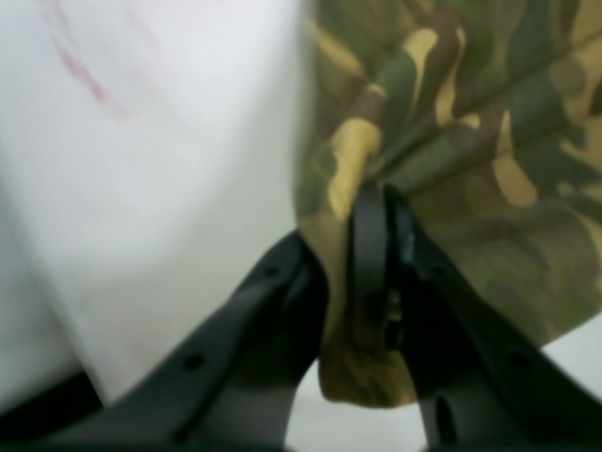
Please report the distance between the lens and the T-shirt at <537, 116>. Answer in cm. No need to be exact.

The camera depth at the T-shirt at <537, 116> is 16 cm.

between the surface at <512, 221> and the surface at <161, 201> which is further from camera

Seen from the camera, of the surface at <512, 221> and the surface at <161, 201> the further one is the surface at <161, 201>.

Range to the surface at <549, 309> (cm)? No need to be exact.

The camera sees the surface at <549, 309> at a depth of 16 cm.

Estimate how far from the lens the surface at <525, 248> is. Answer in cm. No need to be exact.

From the viewpoint of this photo, the surface at <525, 248> is 16 cm away.

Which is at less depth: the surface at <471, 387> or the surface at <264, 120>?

Comparing the surface at <471, 387> and the surface at <264, 120>, the smaller distance from the camera belongs to the surface at <471, 387>.

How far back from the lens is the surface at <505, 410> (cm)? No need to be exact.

The distance between the lens and the surface at <505, 410> is 5 cm.

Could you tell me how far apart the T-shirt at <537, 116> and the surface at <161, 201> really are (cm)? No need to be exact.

The distance of the T-shirt at <537, 116> from the surface at <161, 201> is about 27 cm.

